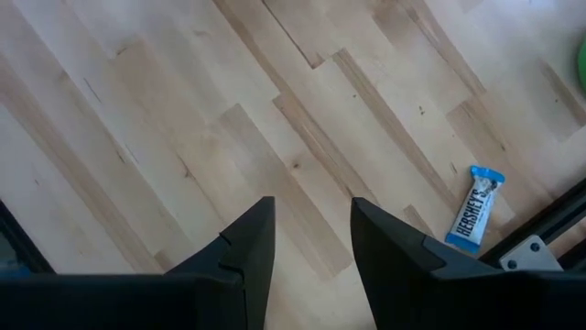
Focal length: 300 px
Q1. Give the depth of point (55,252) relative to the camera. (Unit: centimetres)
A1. 32.6 centimetres

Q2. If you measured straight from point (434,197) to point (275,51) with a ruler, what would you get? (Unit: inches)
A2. 9.4 inches

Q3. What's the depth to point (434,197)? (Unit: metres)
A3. 0.329 metres

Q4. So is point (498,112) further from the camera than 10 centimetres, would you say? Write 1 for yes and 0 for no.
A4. 1

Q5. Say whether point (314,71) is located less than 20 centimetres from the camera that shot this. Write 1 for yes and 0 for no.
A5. 0

